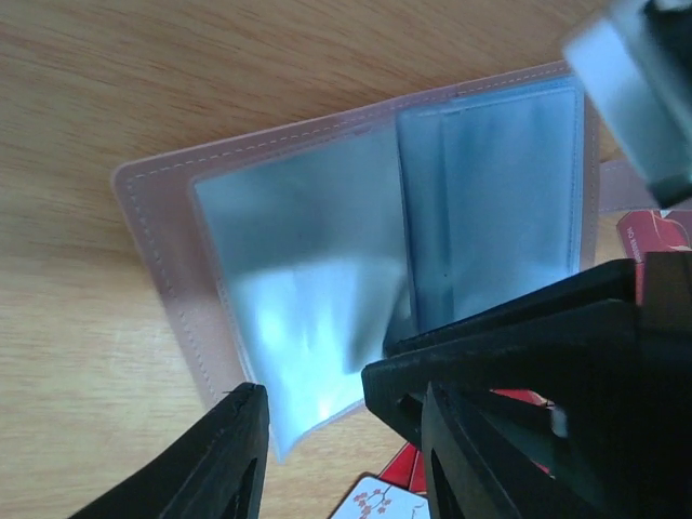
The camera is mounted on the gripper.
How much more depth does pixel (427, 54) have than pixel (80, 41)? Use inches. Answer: It's 1.2 inches deeper.
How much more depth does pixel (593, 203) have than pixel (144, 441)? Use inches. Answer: It's 1.5 inches deeper.
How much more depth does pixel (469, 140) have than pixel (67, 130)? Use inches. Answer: It's 1.4 inches deeper.
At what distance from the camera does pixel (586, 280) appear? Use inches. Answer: 4.4 inches, roughly.
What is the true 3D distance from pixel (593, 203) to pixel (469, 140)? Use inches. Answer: About 2.9 inches apart.
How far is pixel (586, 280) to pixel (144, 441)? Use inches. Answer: ~5.5 inches
